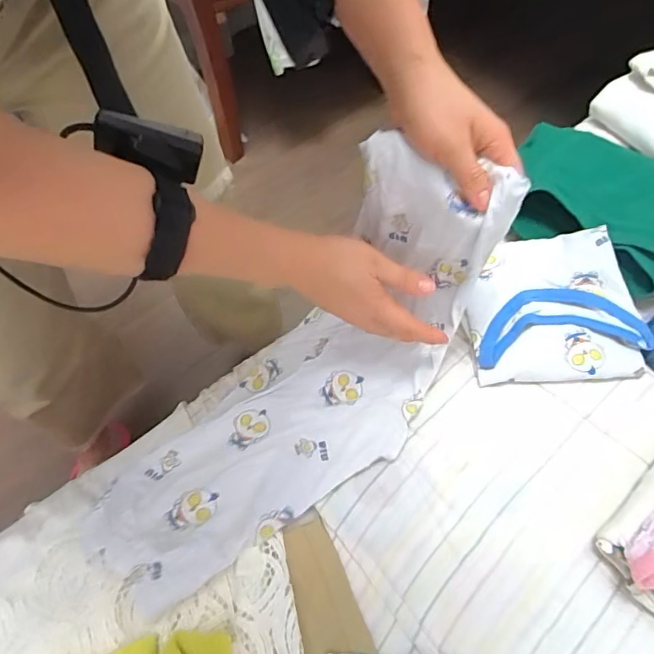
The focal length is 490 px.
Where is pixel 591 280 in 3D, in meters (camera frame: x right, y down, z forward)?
(0.268, -0.047, 0.499)

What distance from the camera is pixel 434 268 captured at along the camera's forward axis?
424mm

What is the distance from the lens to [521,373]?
479 millimetres

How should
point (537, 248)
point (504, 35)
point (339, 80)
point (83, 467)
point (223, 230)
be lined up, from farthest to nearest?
point (339, 80)
point (504, 35)
point (83, 467)
point (537, 248)
point (223, 230)

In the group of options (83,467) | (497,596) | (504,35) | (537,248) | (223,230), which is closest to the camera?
(223,230)

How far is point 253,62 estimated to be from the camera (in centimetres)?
152.0

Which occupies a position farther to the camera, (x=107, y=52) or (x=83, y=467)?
(x=83, y=467)

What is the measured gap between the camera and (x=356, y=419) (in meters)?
0.475

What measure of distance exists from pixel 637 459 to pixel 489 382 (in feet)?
0.462

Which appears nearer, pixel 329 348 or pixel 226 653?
pixel 226 653

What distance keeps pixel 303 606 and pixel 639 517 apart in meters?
0.277

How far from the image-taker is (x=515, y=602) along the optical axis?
0.395 m

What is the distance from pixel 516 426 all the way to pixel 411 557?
0.518ft

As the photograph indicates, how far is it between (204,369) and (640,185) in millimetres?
864

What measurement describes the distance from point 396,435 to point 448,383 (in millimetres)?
84

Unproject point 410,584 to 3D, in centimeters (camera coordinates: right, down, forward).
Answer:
(6.9, 21.4, 40.9)

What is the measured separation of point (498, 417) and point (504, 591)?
15.1 cm

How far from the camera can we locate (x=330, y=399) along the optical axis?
1.597ft

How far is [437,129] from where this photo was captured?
340mm

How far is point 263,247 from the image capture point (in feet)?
1.202

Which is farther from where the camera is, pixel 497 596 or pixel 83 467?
pixel 83 467

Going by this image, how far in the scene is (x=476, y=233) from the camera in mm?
367

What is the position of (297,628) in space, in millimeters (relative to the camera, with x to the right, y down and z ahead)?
(-24, 236, 385)
